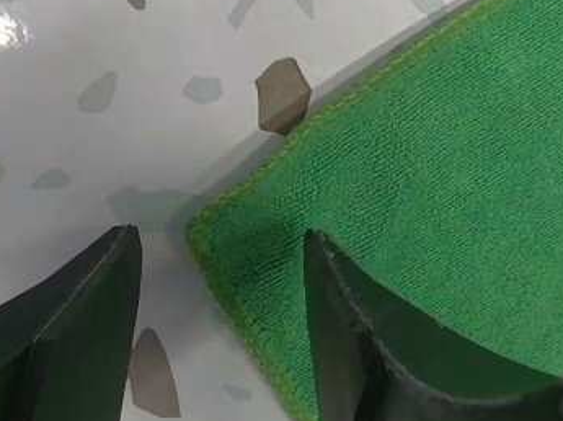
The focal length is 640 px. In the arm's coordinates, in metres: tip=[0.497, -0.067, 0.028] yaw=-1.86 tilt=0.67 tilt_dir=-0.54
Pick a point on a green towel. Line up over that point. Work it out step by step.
Green towel: at (547, 172)
Spot straight below the gripper: (213, 226)
Offset right in the image ≈ 0.094 m
Offset up in the image ≈ 0.009 m
Image right, in the arm's axes = (cos(yaw), sin(yaw)) = (cos(-1.86), sin(-1.86)) = (-0.285, -0.958)
Image up, in the arm's axes = (-sin(yaw), cos(yaw)) = (0.958, -0.285)
Move = offset right · image right + offset up · image up = 0.094 · (-0.285, -0.958) + 0.009 · (0.958, -0.285) = (-0.018, -0.093) m
Goal = tip + move = (0.497, -0.067) + (-0.018, -0.093) = (0.479, -0.160) m
Distance to move = √((-0.018)² + (-0.093)²) = 0.095 m
Already lined up (within 0.02 m)? 0.095 ≥ 0.02, so no
